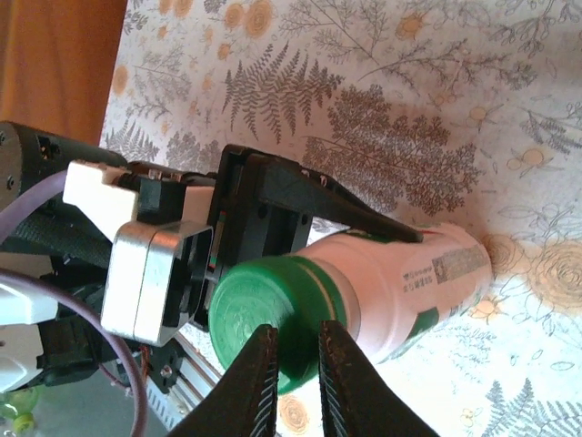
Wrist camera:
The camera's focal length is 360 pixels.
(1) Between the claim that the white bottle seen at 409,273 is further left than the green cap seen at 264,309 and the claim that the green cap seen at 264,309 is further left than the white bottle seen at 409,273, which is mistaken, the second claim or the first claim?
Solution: The first claim
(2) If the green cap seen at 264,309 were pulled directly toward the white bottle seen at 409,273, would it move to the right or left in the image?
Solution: Right
